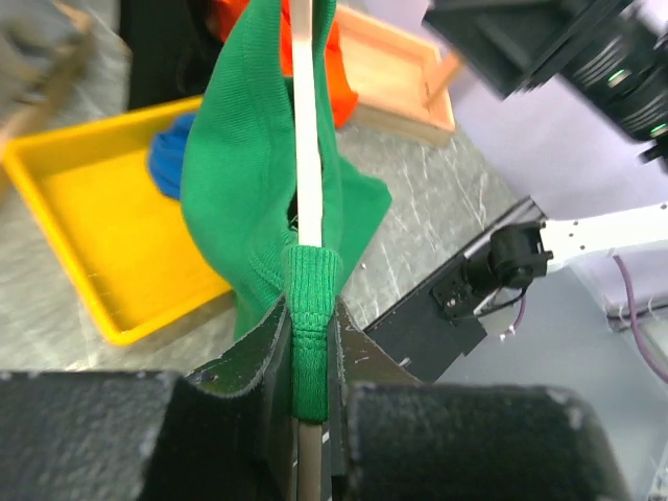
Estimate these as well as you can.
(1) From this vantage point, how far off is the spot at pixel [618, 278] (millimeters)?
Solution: Roughly 796 mm from the viewpoint.
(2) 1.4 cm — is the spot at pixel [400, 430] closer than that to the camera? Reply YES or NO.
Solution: NO
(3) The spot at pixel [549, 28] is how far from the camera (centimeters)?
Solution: The spot at pixel [549, 28] sits about 25 cm away.
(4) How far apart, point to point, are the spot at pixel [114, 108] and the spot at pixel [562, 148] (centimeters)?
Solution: 77 cm or so.
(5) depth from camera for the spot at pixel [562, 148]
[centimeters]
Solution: Roughly 77 cm.
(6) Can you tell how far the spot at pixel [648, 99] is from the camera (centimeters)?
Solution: The depth is 29 cm.
